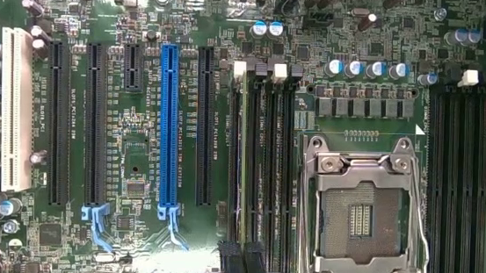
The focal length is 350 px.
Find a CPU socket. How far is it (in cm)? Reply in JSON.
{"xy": [361, 235], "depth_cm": 21.0}
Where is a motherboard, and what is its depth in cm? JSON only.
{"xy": [160, 121], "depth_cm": 19.9}
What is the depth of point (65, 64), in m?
0.190
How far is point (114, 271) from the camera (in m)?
0.199
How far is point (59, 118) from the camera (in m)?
0.187
